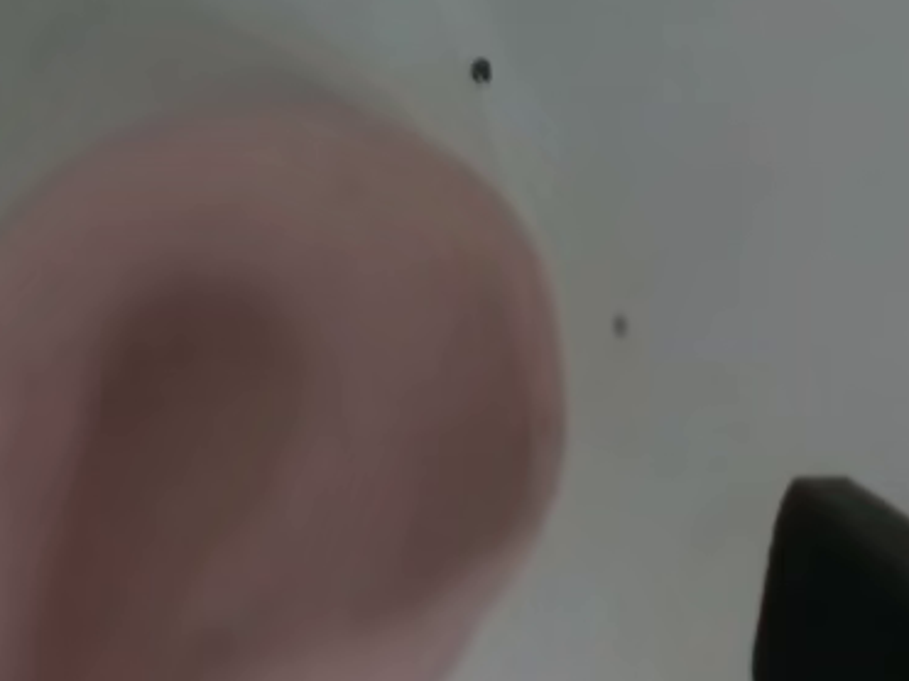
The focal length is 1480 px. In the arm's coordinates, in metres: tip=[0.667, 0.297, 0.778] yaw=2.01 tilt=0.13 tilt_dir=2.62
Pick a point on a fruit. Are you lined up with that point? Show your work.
Fruit: pixel (221, 454)
Where the gripper would land: (256, 370)
Offset right in the image ≈ -0.004 m
Offset up in the image ≈ -0.009 m
Image right, in the arm's axes = (cos(yaw), sin(yaw)) = (cos(2.01), sin(2.01)) = (-0.425, 0.905)
Image up, in the arm's axes = (-sin(yaw), cos(yaw)) = (-0.905, -0.425)
Move = offset right × image right + offset up × image up = -0.004 × (-0.425, 0.905) + (-0.009) × (-0.905, -0.425) = (0.010, 0.000) m
Goal = tip + move = (0.667, 0.297) + (0.010, 0.000) = (0.677, 0.297) m
Distance to move = √(0.010² + 0.000²) = 0.010 m
Lined up (within 0.02 m)? 0.010 < 0.02, so yes
